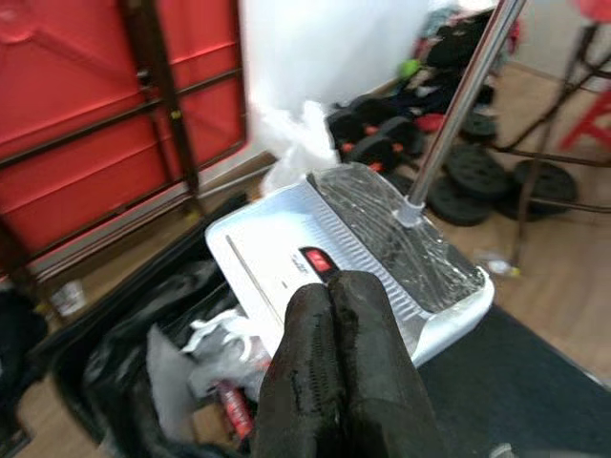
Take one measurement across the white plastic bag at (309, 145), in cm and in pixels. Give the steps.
Actual size ≈ 19.2 cm
Opposite edges: (267, 149), (333, 143)
Size in the image = sqrt((333 - 267)^2 + (149 - 143)^2) = 66 px
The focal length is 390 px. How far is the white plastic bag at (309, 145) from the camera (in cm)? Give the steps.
Distance from the camera = focal length * actual size / size in the image = 390 * 19.2 / 66 = 113.5 cm
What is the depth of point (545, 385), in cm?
89.3
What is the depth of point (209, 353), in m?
0.697
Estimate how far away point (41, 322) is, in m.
0.878
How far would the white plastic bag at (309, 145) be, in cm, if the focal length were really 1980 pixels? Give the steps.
Distance from the camera = focal length * actual size / size in the image = 1980 * 19.2 / 66 = 576.0 cm
